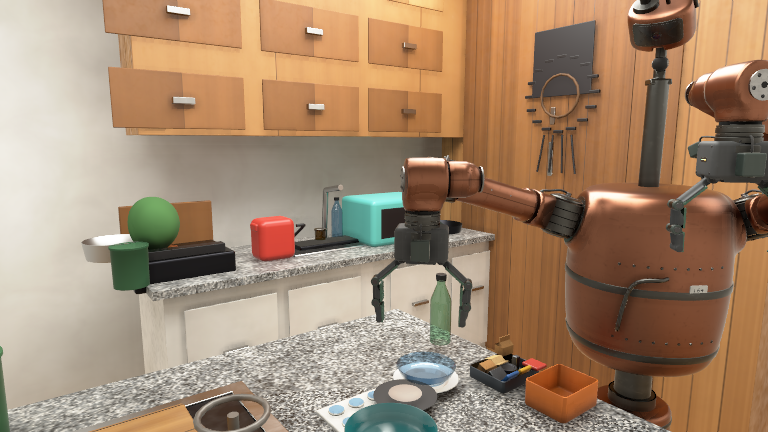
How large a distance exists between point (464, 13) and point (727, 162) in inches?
111.97

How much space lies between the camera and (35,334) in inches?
99.81

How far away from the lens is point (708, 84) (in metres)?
0.781

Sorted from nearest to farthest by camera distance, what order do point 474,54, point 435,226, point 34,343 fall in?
point 435,226, point 34,343, point 474,54

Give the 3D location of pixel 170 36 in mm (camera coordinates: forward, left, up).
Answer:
(2209, 979, 823)

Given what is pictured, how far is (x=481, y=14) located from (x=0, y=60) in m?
2.700

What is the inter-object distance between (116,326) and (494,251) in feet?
7.799

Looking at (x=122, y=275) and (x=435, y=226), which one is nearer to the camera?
(x=435, y=226)

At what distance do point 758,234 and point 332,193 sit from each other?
8.714 feet

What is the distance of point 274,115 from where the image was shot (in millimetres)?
2555

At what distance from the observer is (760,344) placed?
2132 millimetres

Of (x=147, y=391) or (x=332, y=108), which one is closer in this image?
(x=147, y=391)

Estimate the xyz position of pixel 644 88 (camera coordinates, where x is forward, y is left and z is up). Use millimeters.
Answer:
(2402, -1299, 636)

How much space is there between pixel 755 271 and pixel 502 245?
139.0cm

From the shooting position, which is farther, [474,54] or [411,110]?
[474,54]

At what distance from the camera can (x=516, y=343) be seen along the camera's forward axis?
3200mm

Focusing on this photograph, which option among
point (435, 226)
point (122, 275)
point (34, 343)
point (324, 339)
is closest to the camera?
point (435, 226)

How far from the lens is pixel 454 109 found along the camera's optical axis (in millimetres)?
3336

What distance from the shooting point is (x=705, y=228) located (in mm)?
1152

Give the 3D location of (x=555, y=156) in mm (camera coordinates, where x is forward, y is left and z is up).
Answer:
(2839, -1011, 351)

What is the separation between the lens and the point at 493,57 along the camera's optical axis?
313.8cm

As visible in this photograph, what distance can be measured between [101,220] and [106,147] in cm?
40.1

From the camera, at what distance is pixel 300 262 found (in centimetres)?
250.0
